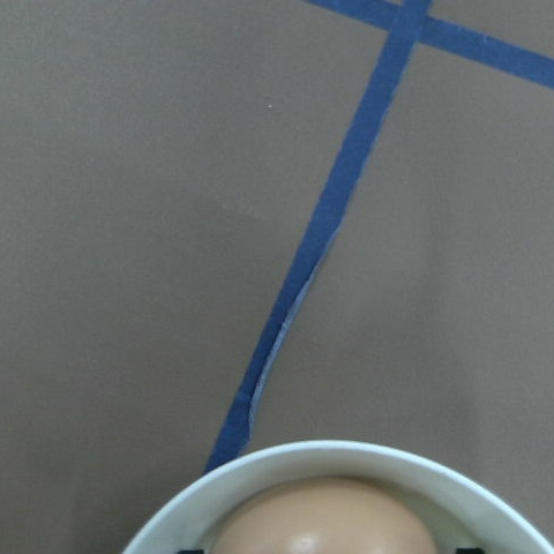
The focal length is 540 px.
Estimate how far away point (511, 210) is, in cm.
17.7
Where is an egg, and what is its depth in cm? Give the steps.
Location: (326, 514)
Edges: (230, 515), (416, 515)
Span in the image = 416 − 230 = 186 px
True span ≈ 5.1 cm
Distance from the camera = focal length × true span / span in the image = 540 × 5.1 / 186 = 14.8 cm
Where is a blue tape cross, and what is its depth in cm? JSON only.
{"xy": [407, 23], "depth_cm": 18.6}
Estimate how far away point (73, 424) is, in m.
0.175
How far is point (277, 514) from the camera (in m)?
0.141
